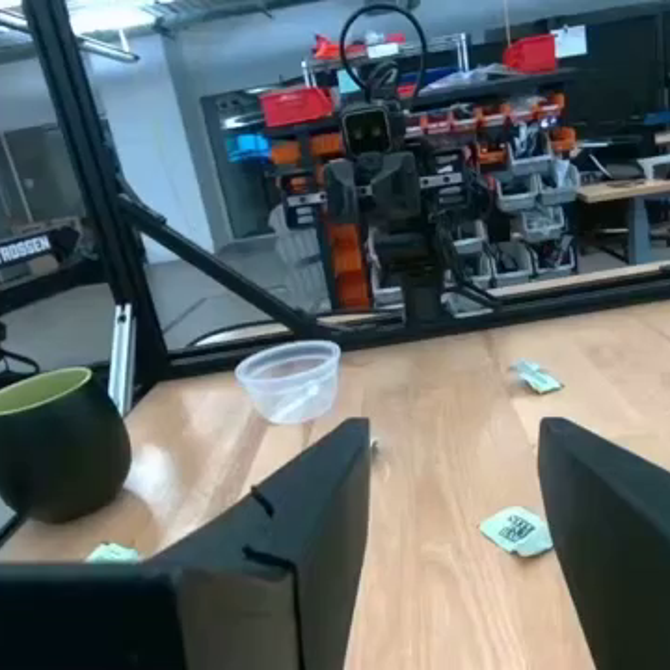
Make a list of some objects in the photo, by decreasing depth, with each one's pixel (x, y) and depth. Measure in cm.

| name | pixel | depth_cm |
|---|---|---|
| red plastic bin | [294, 105] | 241.9 |
| red plastic bin | [536, 54] | 222.4 |
| small green white packet | [538, 378] | 58.3 |
| clear plastic container | [294, 382] | 58.2 |
| small green white packet | [520, 531] | 37.2 |

